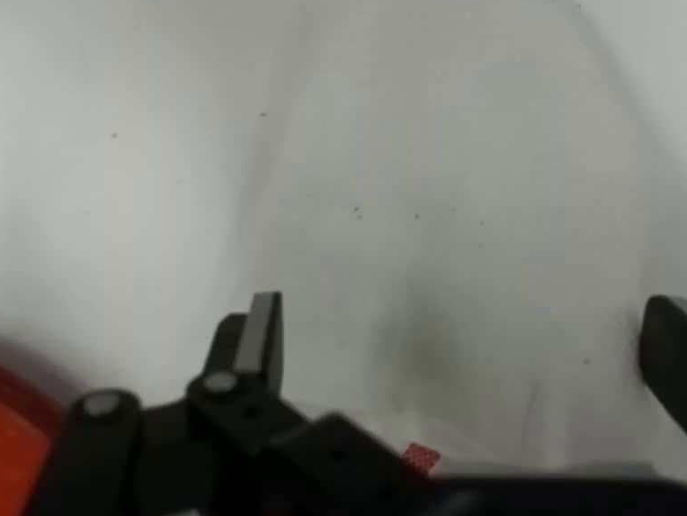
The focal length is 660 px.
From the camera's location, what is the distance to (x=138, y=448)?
0.104 m

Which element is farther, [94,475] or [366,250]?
[366,250]

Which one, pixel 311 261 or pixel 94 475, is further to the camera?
pixel 311 261

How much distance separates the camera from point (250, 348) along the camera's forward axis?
135 millimetres

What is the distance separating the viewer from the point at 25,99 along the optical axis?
0.218m

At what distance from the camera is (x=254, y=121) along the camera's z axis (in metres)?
0.223

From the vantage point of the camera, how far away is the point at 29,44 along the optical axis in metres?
0.217

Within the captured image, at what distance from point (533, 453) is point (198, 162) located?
6.10 inches

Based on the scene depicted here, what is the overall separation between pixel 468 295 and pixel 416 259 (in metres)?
0.022

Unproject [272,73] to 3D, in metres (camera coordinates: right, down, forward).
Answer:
(-0.024, -0.062, 0.222)

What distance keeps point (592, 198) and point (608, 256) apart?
2.1 cm

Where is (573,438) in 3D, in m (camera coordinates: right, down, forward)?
(0.081, 0.064, 0.236)

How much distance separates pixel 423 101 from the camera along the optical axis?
0.222m

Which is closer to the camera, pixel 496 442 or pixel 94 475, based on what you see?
pixel 94 475

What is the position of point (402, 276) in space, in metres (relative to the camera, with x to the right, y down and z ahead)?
(0.020, 0.006, 0.227)

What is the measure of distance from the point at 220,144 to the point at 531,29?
11.3 centimetres

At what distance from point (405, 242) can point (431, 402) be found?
5.6 centimetres

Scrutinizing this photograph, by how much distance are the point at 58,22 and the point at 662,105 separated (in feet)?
0.678

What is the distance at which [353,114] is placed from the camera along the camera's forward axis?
8.72 inches

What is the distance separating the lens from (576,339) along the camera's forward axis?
0.233 meters

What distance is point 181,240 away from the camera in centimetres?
22.5
